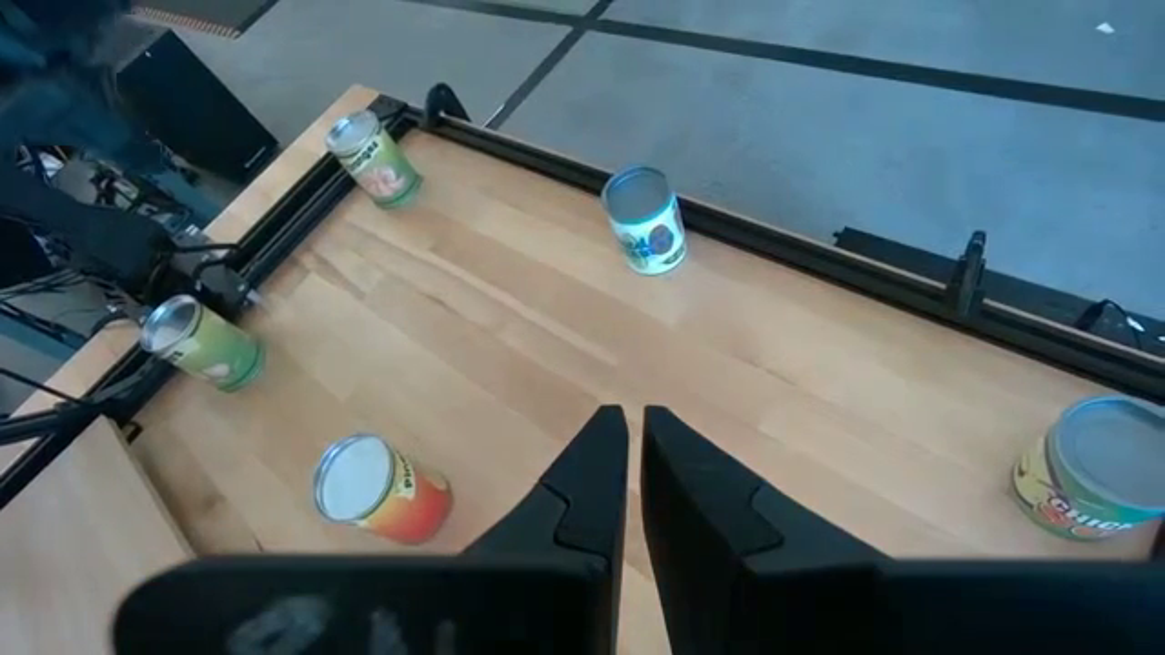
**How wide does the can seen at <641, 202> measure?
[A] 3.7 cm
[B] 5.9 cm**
[B] 5.9 cm

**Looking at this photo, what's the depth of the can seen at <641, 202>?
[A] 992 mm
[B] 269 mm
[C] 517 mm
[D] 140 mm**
[C] 517 mm

